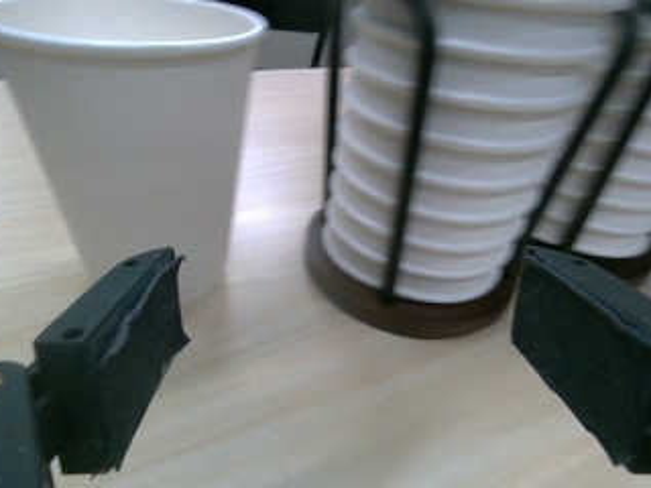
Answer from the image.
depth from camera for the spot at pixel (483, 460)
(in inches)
About 5.9 in.
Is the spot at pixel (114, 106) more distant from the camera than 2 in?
yes
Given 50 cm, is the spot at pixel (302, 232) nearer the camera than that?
yes
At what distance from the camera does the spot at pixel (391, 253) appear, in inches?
It's about 6.9 in away.
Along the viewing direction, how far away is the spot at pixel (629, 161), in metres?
0.202 m or so.
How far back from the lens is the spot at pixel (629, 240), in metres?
Close to 0.224 m.
